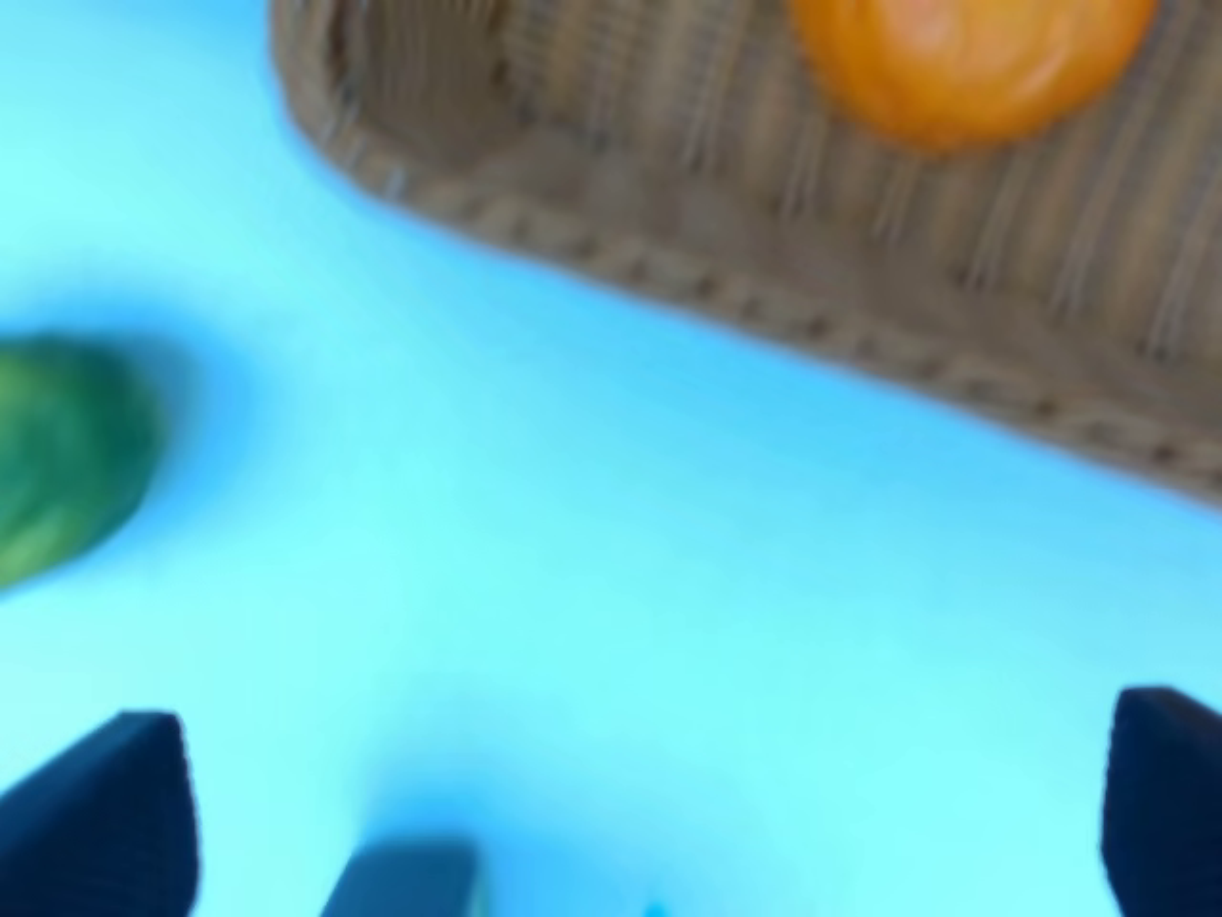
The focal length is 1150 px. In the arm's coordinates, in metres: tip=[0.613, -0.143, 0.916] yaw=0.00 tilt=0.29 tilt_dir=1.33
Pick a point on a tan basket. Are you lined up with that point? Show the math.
Tan basket: at (646, 144)
Where the gripper would land: (576, 508)
Error right in the picture ≈ 0.017 m
Error up in the picture ≈ 0.089 m
Picture right, in the arm's axes = (cos(yaw), sin(yaw)) = (cos(0.00), sin(0.00)) = (1.000, 0.000)
Picture up, in the arm's axes = (-sin(yaw), cos(yaw)) = (0.000, 1.000)
Move = error right · picture right + error up · picture up = 0.017 · (1.000, 0.000) + 0.089 · (0.000, 1.000) = (0.017, 0.089) m
Goal = tip + move = (0.613, -0.143) + (0.017, 0.089) = (0.630, -0.054) m
Distance to move = √(0.017² + 0.089²) = 0.091 m
Lined up (within 0.02 m)? 0.091 ≥ 0.02, so no
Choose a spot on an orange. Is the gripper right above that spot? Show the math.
Orange: at (944, 75)
Where the gripper would land: (576, 508)
Error right in the picture ≈ 0.071 m
Error up in the picture ≈ 0.094 m
Picture right, in the arm's axes = (cos(yaw), sin(yaw)) = (cos(0.00), sin(0.00)) = (1.000, 0.000)
Picture up, in the arm's axes = (-sin(yaw), cos(yaw)) = (0.000, 1.000)
Move = error right · picture right + error up · picture up = 0.071 · (1.000, 0.000) + 0.094 · (0.000, 1.000) = (0.071, 0.094) m
Goal = tip + move = (0.613, -0.143) + (0.071, 0.094) = (0.684, -0.049) m
Distance to move = √(0.071² + 0.094²) = 0.118 m
Lined up (within 0.02 m)? 0.118 ≥ 0.02, so no
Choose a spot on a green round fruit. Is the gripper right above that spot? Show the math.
Green round fruit: at (83, 438)
Where the gripper would land: (576, 508)
Error right in the picture ≈ -0.108 m
Error up in the picture ≈ 0.023 m
Picture right, in the arm's axes = (cos(yaw), sin(yaw)) = (cos(0.00), sin(0.00)) = (1.000, 0.000)
Picture up, in the arm's axes = (-sin(yaw), cos(yaw)) = (0.000, 1.000)
Move = error right · picture right + error up · picture up = -0.108 · (1.000, 0.000) + 0.023 · (0.000, 1.000) = (-0.108, 0.023) m
Goal = tip + move = (0.613, -0.143) + (-0.108, 0.023) = (0.505, -0.120) m
Distance to move = √((-0.108)² + 0.023²) = 0.110 m
Lined up (within 0.02 m)? 0.110 ≥ 0.02, so no
